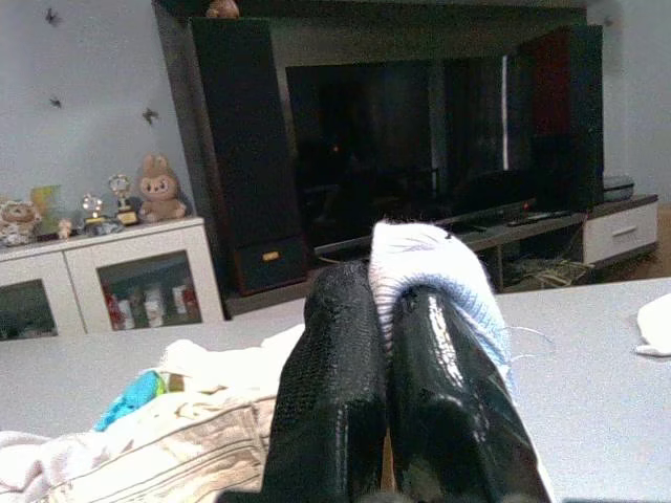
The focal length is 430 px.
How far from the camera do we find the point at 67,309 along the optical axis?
116.2 centimetres

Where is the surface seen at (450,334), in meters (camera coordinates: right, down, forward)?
(0.019, 0.015, 0.069)

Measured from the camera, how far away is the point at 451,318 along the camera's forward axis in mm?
74

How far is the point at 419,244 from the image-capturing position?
0.086m

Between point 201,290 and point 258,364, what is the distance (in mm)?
778

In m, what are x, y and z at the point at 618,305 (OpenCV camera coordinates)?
(0.433, 0.092, 0.643)

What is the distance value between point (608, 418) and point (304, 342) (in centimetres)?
44.0

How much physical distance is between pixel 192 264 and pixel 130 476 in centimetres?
97.7

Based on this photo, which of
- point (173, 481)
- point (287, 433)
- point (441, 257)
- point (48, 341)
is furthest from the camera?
point (48, 341)

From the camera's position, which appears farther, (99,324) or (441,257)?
(99,324)

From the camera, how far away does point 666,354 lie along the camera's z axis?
48.7 centimetres

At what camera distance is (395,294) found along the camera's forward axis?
81 mm

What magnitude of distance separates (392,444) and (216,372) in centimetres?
50.1

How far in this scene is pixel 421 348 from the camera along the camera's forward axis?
67 millimetres

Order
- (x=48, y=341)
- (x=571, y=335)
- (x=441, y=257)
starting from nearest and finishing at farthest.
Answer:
1. (x=441, y=257)
2. (x=571, y=335)
3. (x=48, y=341)

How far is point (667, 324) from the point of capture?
1.762ft

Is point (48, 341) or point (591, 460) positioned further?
point (48, 341)

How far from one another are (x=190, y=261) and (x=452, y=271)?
1.263m

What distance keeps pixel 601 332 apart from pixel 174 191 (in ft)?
4.491

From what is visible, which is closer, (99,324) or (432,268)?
(432,268)

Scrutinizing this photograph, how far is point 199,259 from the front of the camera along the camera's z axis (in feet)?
4.164

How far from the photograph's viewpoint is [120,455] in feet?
1.144

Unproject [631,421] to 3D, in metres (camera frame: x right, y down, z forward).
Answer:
(0.273, 0.162, 0.387)
